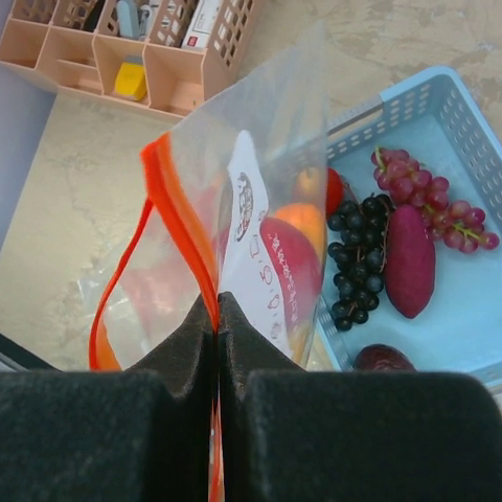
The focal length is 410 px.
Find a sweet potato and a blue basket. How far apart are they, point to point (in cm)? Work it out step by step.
Sweet potato: pixel (411, 255), depth ≈ 39.4 cm
Blue basket: pixel (480, 326), depth ≈ 41.4 cm
Offset across the image ≈ 10.9 cm
Depth offset = 41.4 - 39.4 = 2.0 cm
Total distance = sqrt(offset across the image^2 + depth offset^2) = sqrt(10.9^2 + 2.0^2) = 11.1 cm
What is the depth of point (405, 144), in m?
0.454
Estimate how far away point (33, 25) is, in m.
0.555
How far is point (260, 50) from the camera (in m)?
0.530
